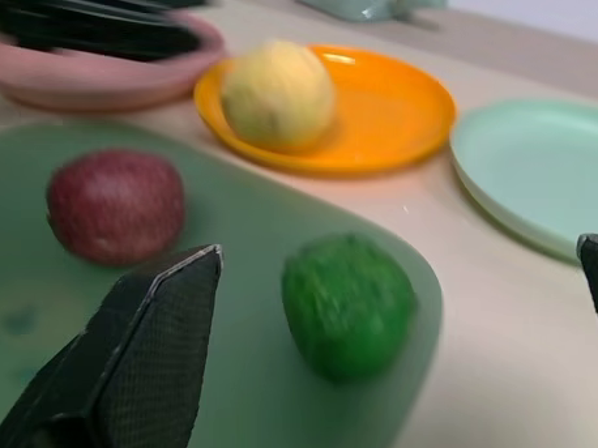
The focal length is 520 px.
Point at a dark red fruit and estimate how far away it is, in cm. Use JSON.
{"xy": [115, 200], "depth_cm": 23.1}
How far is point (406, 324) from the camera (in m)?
0.202
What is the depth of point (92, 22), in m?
0.236
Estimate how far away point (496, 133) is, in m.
0.403
